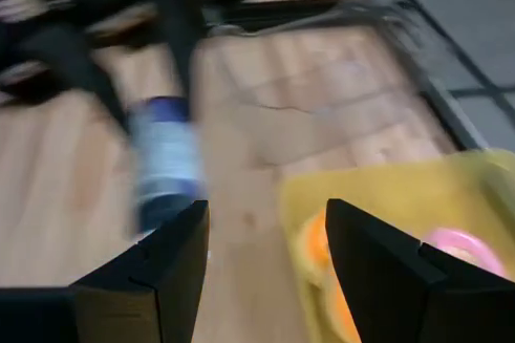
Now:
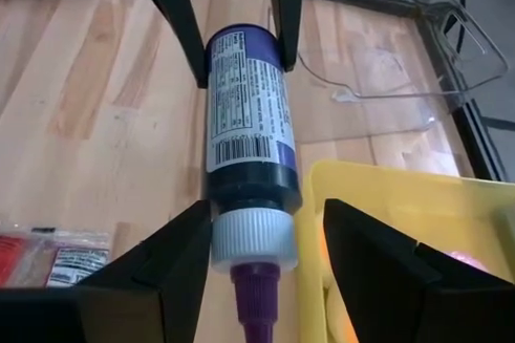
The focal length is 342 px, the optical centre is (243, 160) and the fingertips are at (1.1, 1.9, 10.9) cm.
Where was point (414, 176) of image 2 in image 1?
[394, 167]
